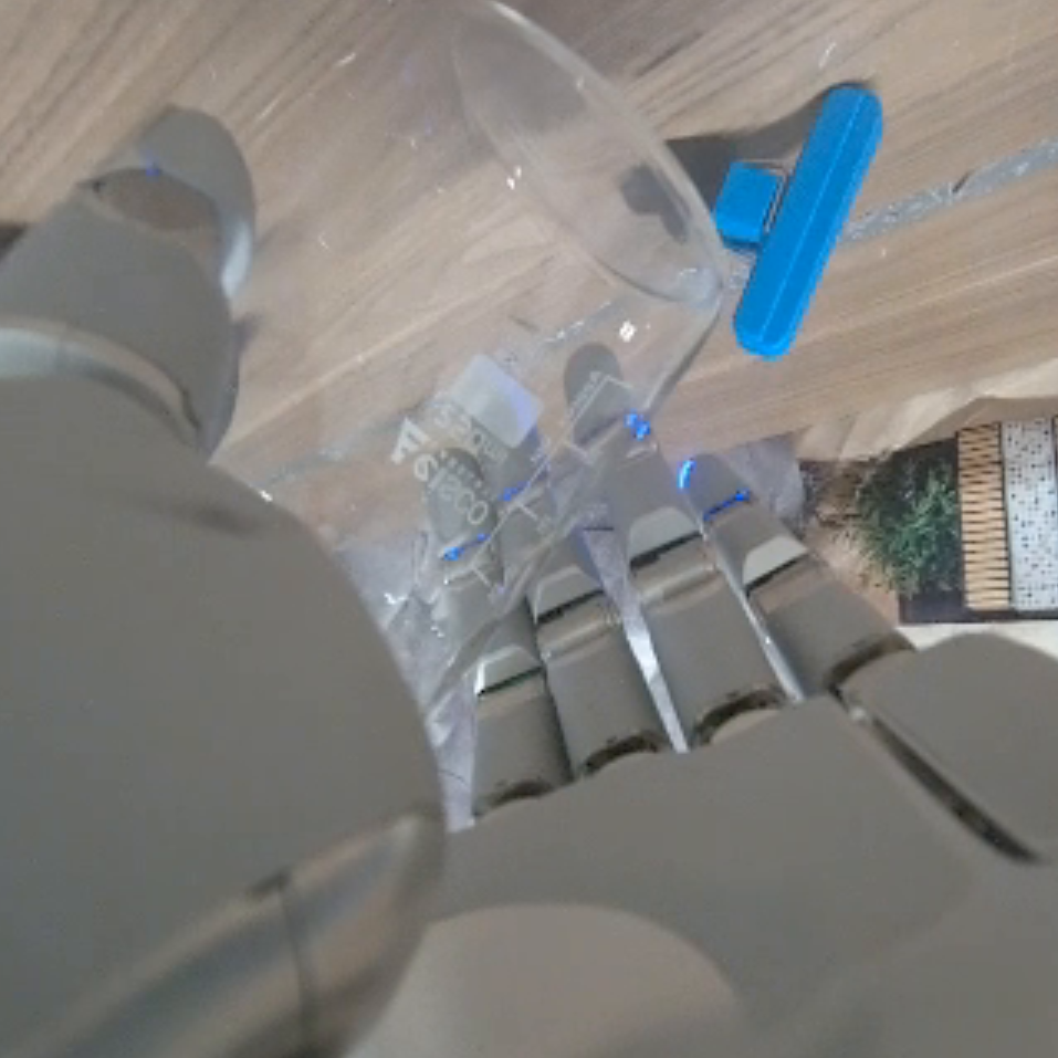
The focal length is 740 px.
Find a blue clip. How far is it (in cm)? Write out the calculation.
Pixel: (791, 220)
Edges: (724, 183), (839, 234)
Size in pixels = √((839 - 724)² + (234 - 183)²) = 126 px
True size ≈ 3.9 cm
Depth = focal length · true size / size in pixels = 740 · 3.9 / 126 = 22.9 cm
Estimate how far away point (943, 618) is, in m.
0.51
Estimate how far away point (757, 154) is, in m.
0.25
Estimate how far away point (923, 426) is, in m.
0.54
